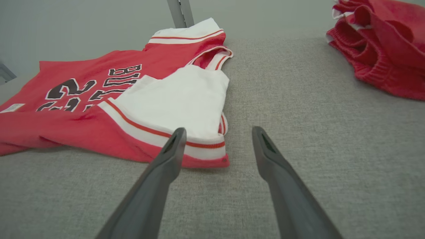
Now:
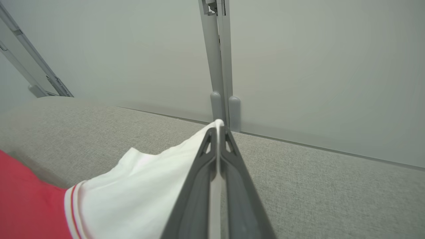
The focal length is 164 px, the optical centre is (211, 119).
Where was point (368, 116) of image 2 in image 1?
[312, 23]
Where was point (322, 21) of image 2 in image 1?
out of view
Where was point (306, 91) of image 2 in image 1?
[264, 14]
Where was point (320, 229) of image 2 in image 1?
[281, 36]
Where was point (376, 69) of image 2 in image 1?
out of view
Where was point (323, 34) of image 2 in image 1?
out of view
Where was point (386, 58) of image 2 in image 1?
out of view
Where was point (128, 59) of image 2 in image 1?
[113, 26]
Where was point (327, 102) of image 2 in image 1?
[281, 19]
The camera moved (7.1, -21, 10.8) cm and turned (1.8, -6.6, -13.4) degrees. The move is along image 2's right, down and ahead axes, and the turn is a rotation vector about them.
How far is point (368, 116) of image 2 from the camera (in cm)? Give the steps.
Same point in image 1: (312, 23)
Lens distortion: too large to triangulate
Depth by eye: about 40.4 cm
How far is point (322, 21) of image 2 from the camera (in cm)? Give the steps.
Same point in image 1: out of view, so can't triangulate
Depth by eye: about 31.4 cm
